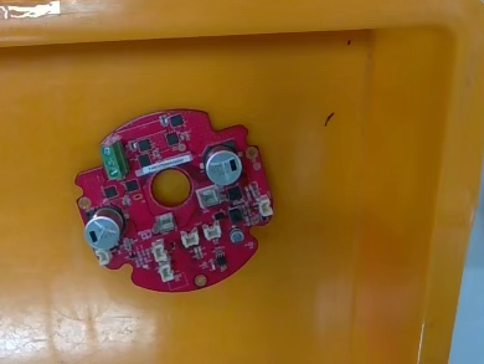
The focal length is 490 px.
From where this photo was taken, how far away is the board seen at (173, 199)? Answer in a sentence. The estimated depth of the board seen at (173, 199) from the camera is 24.0 cm.
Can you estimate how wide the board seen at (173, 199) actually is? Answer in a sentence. The board seen at (173, 199) is approximately 8.8 cm in width.
